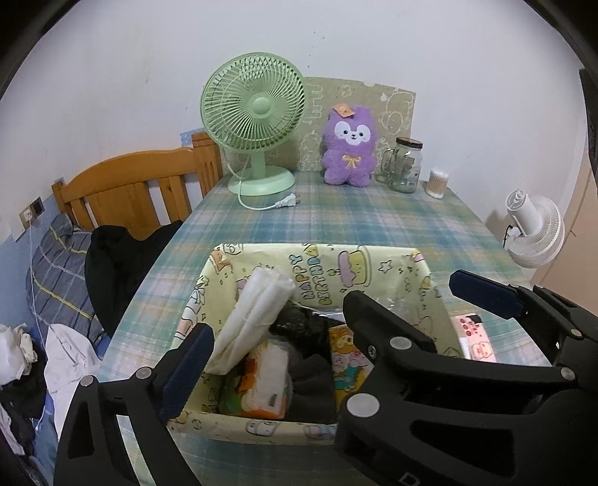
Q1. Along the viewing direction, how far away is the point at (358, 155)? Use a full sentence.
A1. The camera is separated from the point at (358, 155) by 50.3 cm.

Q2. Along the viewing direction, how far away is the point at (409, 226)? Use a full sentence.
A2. The camera is separated from the point at (409, 226) by 41.4 cm.

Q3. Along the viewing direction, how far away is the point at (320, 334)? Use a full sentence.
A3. The camera is separated from the point at (320, 334) by 19.9 cm.

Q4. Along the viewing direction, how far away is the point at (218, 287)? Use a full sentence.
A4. The camera is separated from the point at (218, 287) by 18.8 cm.

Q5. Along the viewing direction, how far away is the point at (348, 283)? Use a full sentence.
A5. The camera is separated from the point at (348, 283) by 21.6 cm.

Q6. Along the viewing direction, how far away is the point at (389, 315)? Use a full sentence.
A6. The camera is separated from the point at (389, 315) by 8.0 cm.

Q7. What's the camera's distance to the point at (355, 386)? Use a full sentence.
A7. Measured from the camera, the point at (355, 386) is 15.3 cm away.

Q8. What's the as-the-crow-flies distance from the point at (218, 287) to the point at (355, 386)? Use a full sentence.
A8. A straight line from the point at (218, 287) to the point at (355, 386) would be 13.8 cm long.

